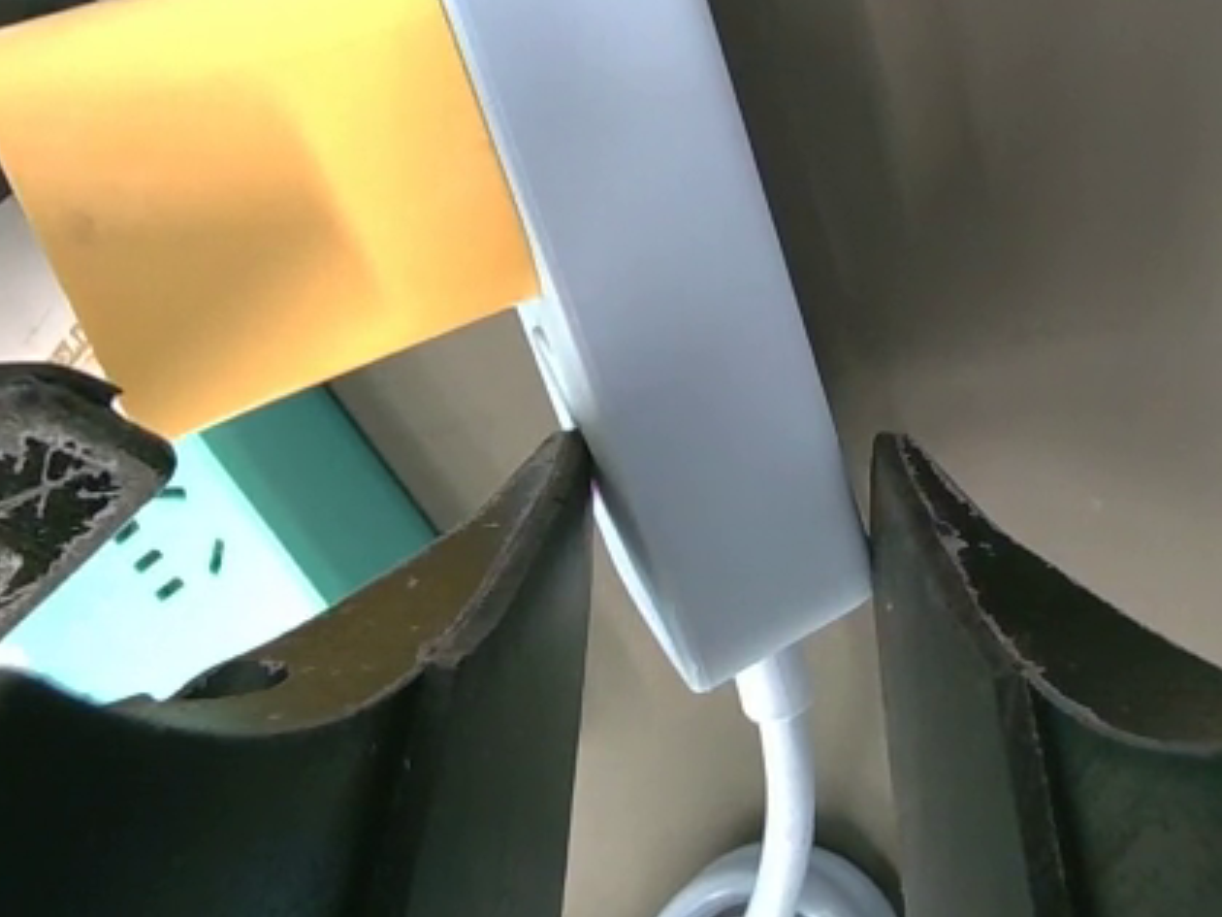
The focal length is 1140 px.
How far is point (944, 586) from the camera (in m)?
0.094
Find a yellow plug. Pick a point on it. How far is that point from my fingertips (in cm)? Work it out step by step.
Where the fingertips would meet: pixel (739, 458), depth ~ 14.9 cm
Yellow plug: pixel (248, 155), depth ~ 11.2 cm
Ahead = object depth - fingertip depth = 11.2 - 14.9 = -3.7 cm
Right of the fingertips ~ -4.7 cm
Down from the fingertips ~ -3.5 cm
Total distance = sqrt(ahead**2 + right**2 + down**2) = sqrt((-3.7)**2 + (-4.7)**2 + (-3.5)**2) = 6.9 cm
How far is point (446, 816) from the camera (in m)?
0.065
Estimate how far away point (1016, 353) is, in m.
0.150
